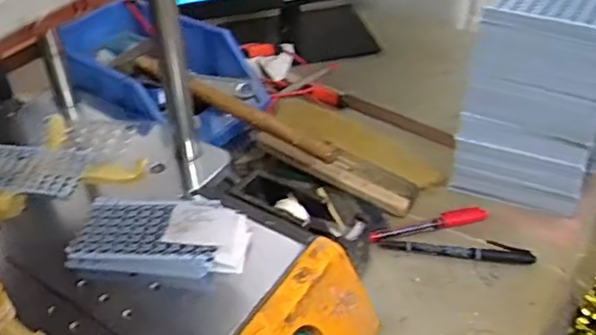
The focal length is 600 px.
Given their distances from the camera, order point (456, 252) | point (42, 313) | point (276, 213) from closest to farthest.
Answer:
point (42, 313) → point (276, 213) → point (456, 252)

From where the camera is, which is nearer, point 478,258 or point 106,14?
point 478,258

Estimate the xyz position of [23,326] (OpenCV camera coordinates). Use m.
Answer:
(-0.203, 0.118, 0.427)

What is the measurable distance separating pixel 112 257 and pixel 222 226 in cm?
9.1

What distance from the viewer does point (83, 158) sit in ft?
1.907

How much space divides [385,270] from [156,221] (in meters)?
0.222

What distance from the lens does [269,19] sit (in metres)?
0.948

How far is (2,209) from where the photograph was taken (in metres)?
0.525

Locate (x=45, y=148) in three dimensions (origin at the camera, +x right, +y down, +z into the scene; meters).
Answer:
(-0.261, -0.020, 0.598)

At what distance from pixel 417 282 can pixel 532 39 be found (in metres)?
0.237

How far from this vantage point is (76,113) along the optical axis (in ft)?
2.214

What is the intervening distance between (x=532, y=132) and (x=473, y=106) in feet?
0.189

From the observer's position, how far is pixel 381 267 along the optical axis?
578 mm

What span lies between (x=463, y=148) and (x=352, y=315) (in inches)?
9.10

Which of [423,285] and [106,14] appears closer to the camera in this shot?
[423,285]

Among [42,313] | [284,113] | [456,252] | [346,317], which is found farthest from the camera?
[284,113]

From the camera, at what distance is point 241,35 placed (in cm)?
98.0

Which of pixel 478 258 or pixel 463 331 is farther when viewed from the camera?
pixel 478 258

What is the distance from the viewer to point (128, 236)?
0.484 meters

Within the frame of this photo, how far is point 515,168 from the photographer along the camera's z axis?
61.7 centimetres

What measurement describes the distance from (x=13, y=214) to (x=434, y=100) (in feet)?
1.800

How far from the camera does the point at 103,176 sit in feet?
1.821

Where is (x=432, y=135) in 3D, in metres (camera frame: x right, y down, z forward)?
(0.159, -0.038, 0.742)
